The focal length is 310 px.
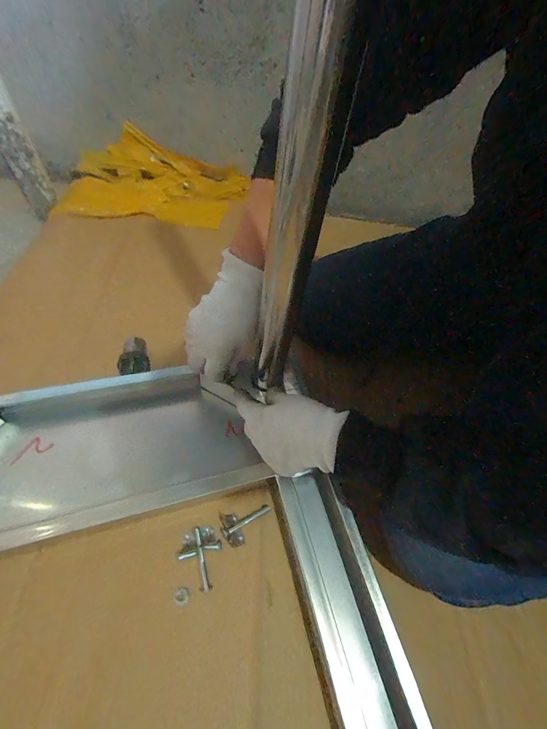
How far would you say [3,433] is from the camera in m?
0.37

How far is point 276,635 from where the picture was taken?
0.975 feet

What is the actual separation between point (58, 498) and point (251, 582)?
219 millimetres

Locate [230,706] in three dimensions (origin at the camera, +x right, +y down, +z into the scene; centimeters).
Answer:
(-3.7, 29.4, 26.9)

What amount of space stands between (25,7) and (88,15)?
92 mm

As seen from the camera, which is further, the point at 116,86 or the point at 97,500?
the point at 116,86

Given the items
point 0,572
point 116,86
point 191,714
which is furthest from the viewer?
point 116,86

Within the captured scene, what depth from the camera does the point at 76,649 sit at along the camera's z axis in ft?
0.92

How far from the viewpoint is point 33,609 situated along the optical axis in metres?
0.29

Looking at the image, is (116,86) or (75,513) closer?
(75,513)

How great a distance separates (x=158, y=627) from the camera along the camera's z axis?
290mm

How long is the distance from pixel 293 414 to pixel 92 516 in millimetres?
229

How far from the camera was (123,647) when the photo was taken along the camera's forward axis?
0.925ft

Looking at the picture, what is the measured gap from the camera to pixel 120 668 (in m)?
0.28

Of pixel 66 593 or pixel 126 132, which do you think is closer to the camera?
pixel 66 593

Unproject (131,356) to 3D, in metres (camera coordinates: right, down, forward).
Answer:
(-0.185, -0.010, 0.408)

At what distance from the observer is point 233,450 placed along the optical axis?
372mm

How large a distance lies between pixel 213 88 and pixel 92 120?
26.0cm

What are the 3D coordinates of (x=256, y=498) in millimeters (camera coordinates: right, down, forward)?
(-19, 152, 353)

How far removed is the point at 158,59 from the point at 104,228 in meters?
0.31

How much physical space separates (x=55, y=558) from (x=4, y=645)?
0.07 m

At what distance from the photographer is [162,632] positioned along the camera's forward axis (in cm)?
28.9

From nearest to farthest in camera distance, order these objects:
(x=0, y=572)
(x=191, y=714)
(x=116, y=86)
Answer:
(x=191, y=714) → (x=0, y=572) → (x=116, y=86)
